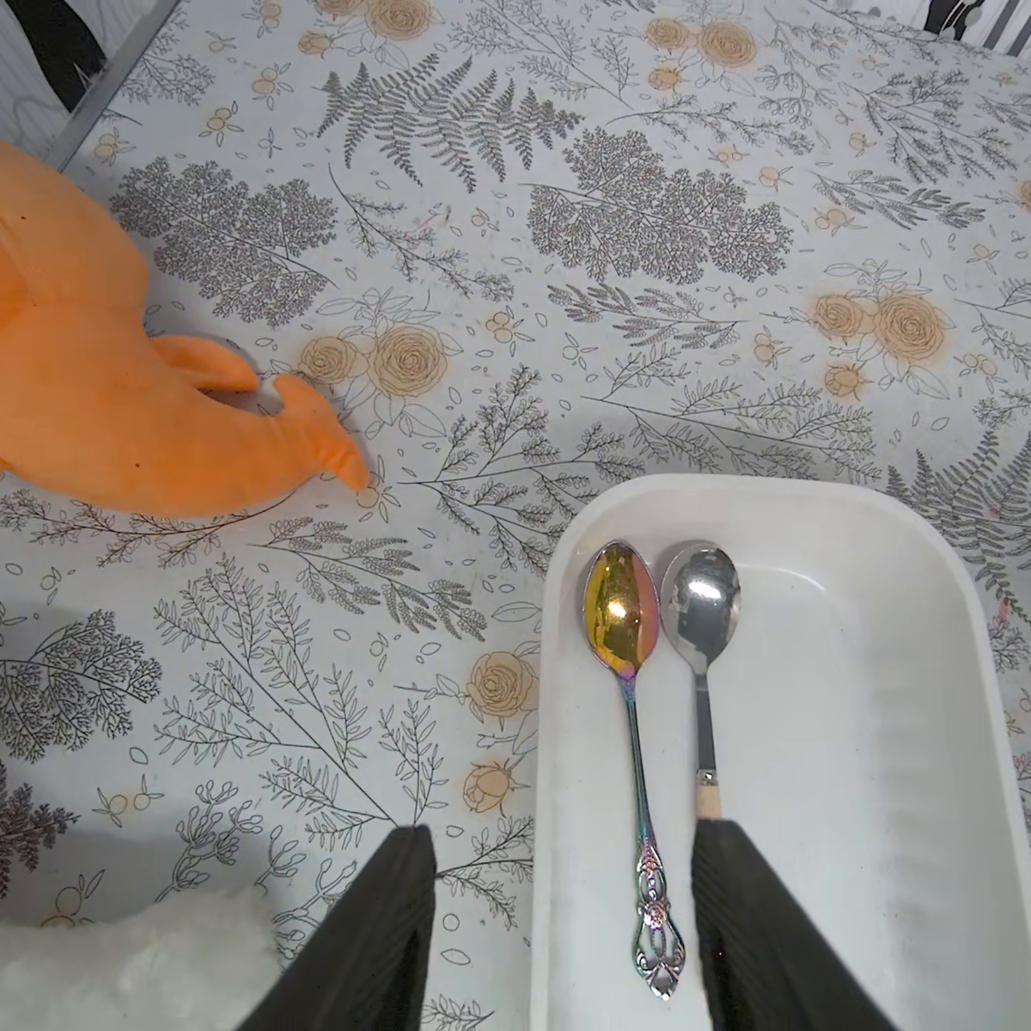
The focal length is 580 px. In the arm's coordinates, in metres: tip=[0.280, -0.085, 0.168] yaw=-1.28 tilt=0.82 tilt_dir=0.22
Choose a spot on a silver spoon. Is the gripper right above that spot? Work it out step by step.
Silver spoon: at (700, 607)
Spot straight below the gripper: (527, 783)
Gap right in the picture ≈ 0.074 m
Gap up in the picture ≈ 0.068 m
Picture right, in the arm's axes = (cos(yaw), sin(yaw)) = (cos(-1.28), sin(-1.28)) = (0.287, -0.958)
Picture up, in the arm's axes = (-sin(yaw), cos(yaw)) = (0.958, 0.287)
Move = gap right × picture right + gap up × picture up = 0.074 × (0.287, -0.958) + 0.068 × (0.958, 0.287) = (0.086, -0.051) m
Goal = tip + move = (0.280, -0.085) + (0.086, -0.051) = (0.366, -0.136) m
Length of the move = √(0.086² + (-0.051)²) = 0.100 m
Lined up (within 0.02 m)? 0.100 ≥ 0.02, so no
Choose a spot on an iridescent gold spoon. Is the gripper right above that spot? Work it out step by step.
Iridescent gold spoon: at (621, 614)
Spot straight below the gripper: (527, 783)
Gap right in the picture ≈ 0.039 m
Gap up in the picture ≈ 0.064 m
Picture right, in the arm's axes = (cos(yaw), sin(yaw)) = (cos(-1.28), sin(-1.28)) = (0.287, -0.958)
Picture up, in the arm's axes = (-sin(yaw), cos(yaw)) = (0.958, 0.287)
Move = gap right × picture right + gap up × picture up = 0.039 × (0.287, -0.958) + 0.064 × (0.958, 0.287) = (0.073, -0.019) m
Goal = tip + move = (0.280, -0.085) + (0.073, -0.019) = (0.353, -0.104) m
Length of the move = √(0.073² + (-0.019)²) = 0.075 m
Lined up (within 0.02 m)? 0.075 ≥ 0.02, so no
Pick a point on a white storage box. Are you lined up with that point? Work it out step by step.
White storage box: at (881, 759)
Spot straight below the gripper: (527, 783)
Gap right in the picture ≈ 0.156 m
Gap up in the picture ≈ 0.009 m
Picture right, in the arm's axes = (cos(yaw), sin(yaw)) = (cos(-1.28), sin(-1.28)) = (0.287, -0.958)
Picture up, in the arm's axes = (-sin(yaw), cos(yaw)) = (0.958, 0.287)
Move = gap right × picture right + gap up × picture up = 0.156 × (0.287, -0.958) + 0.009 × (0.958, 0.287) = (0.053, -0.147) m
Goal = tip + move = (0.280, -0.085) + (0.053, -0.147) = (0.333, -0.232) m
Length of the move = √(0.053² + (-0.147)²) = 0.156 m
Lined up (within 0.02 m)? 0.156 ≥ 0.02, so no
